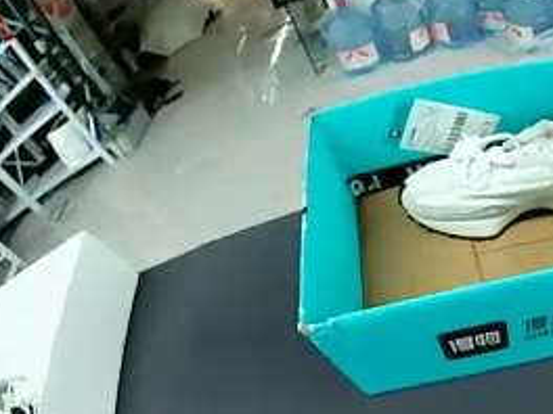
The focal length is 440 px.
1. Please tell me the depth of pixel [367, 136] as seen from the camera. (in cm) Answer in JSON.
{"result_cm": 53.0}
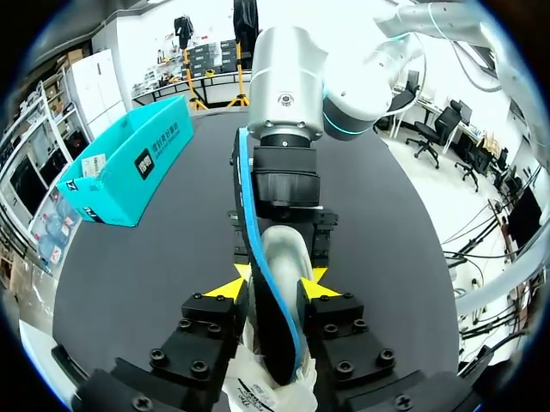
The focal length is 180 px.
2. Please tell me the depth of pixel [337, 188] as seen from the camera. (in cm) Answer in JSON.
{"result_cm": 38.5}
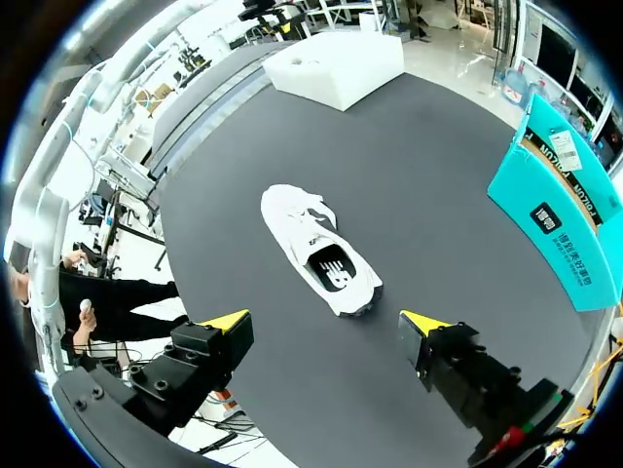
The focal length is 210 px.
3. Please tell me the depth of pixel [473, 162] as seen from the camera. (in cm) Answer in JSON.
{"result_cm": 33.6}
